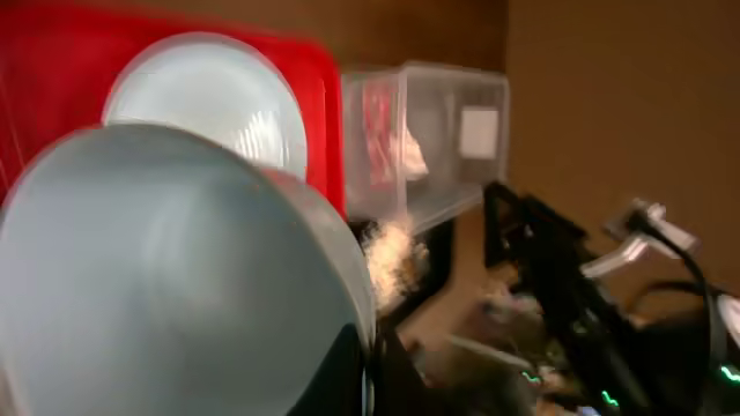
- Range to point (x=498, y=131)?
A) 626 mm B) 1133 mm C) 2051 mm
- A)
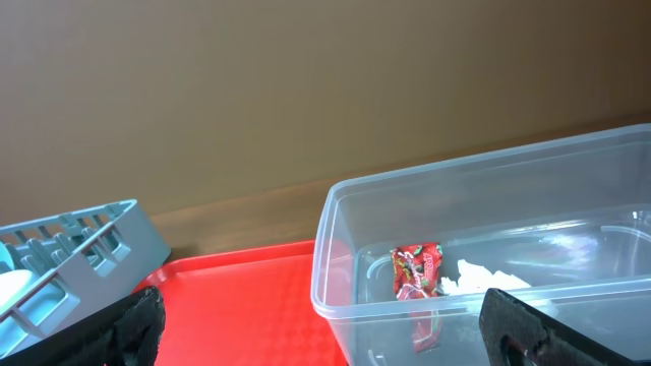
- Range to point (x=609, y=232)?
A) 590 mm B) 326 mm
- B)
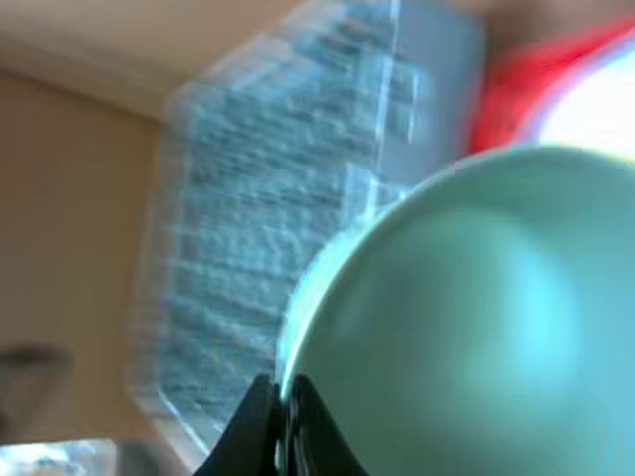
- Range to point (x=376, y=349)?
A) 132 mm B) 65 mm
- A)
